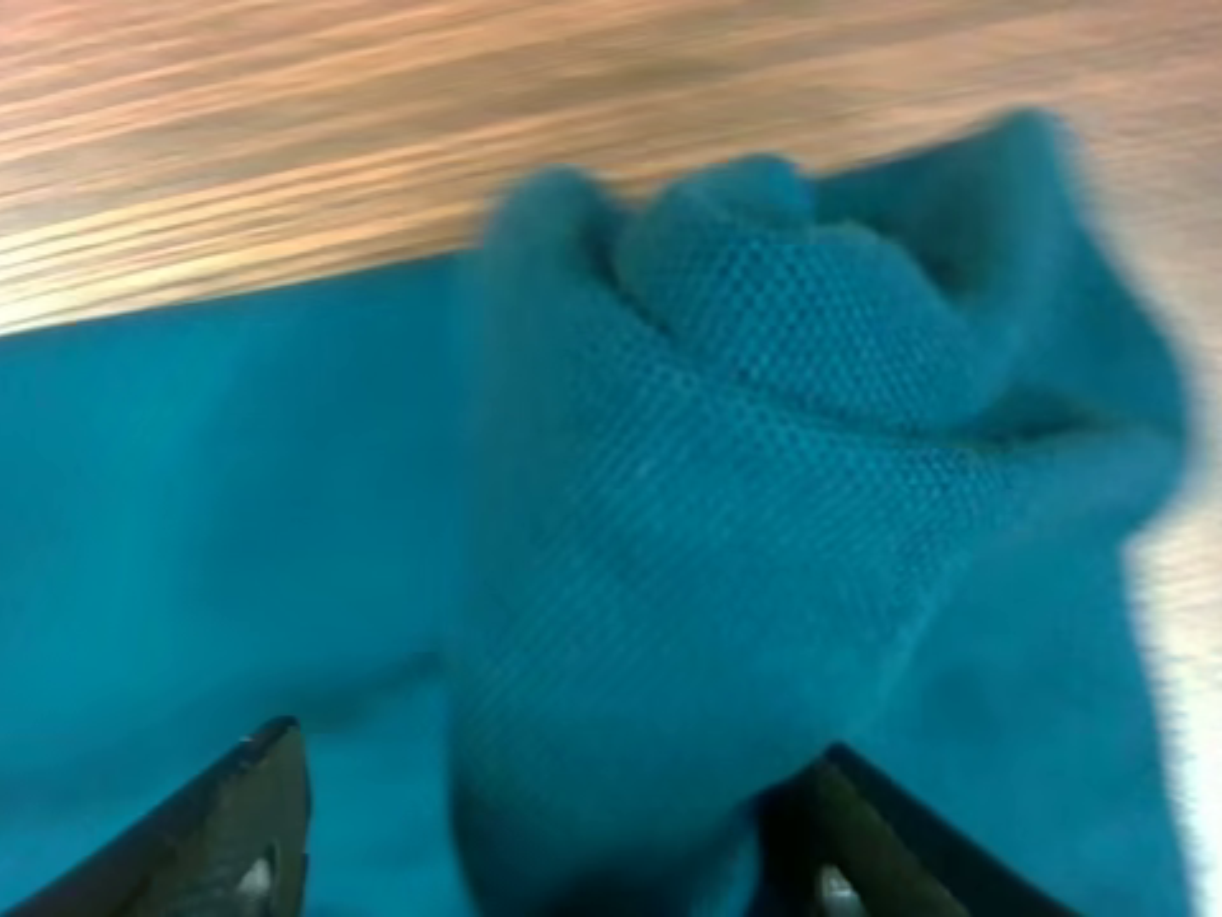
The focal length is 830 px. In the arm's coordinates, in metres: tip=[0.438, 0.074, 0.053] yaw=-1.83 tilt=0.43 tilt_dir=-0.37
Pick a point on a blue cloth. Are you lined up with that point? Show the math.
Blue cloth: at (426, 475)
Spot straight below the gripper: (541, 639)
Offset right in the image ~ -0.022 m
Offset up in the image ~ 0.030 m
Image right, in the arm's axes = (cos(yaw), sin(yaw)) = (cos(-1.83), sin(-1.83)) = (-0.256, -0.967)
Image up, in the arm's axes = (-sin(yaw), cos(yaw)) = (0.967, -0.256)
Move = offset right * image right + offset up * image up = -0.022 * (-0.256, -0.967) + 0.030 * (0.967, -0.256) = (0.035, 0.014) m
New position = tip + move = (0.438, 0.074) + (0.035, 0.014) = (0.473, 0.088) m
Distance to move = sqrt(0.035**2 + 0.014**2) = 0.038 m
Lined up (within 0.02 m)? 0.038 >= 0.02, so no
